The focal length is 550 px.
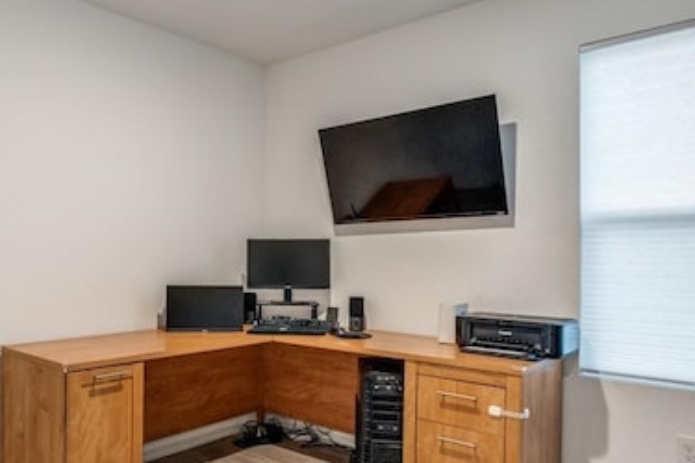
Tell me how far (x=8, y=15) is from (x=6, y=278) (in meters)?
1.24

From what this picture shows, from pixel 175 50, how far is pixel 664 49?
7.96ft

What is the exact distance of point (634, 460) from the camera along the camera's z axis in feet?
8.23

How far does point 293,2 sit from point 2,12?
4.63 feet

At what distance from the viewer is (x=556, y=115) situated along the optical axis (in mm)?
2789

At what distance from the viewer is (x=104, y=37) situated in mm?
2866

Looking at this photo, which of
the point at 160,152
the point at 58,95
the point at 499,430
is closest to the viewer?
the point at 499,430

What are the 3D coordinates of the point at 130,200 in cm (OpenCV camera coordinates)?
(-121, -17, 294)

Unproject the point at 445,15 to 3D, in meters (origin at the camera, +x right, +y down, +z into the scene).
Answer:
(0.49, -1.13, 3.13)

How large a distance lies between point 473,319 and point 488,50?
1.38 metres

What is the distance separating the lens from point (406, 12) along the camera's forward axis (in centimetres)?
312

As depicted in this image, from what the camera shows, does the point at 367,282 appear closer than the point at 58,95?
No

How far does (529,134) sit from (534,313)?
0.86 meters

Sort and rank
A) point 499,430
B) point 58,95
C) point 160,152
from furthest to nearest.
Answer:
point 160,152 > point 58,95 > point 499,430

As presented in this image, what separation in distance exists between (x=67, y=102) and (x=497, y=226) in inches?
88.9

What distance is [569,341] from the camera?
8.36 feet

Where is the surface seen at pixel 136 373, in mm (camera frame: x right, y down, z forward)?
(-883, 593, 2166)

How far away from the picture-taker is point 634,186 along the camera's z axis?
259 centimetres

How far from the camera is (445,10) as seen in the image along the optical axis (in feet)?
10.2

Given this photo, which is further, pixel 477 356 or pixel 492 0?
pixel 492 0

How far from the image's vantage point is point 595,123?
2702mm

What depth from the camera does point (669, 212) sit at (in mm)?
2502

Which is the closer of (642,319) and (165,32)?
(642,319)
